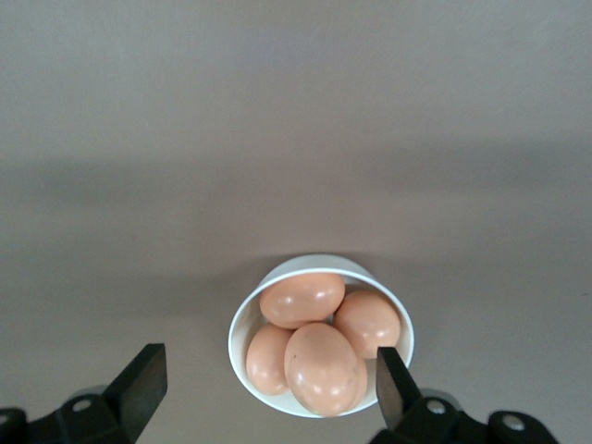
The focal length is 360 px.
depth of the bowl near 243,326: 24.3 centimeters
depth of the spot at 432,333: 27.4 centimeters
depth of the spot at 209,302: 27.0 centimeters
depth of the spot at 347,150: 22.7 centimeters
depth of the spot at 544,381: 28.8 centimeters
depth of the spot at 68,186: 24.1 centimeters
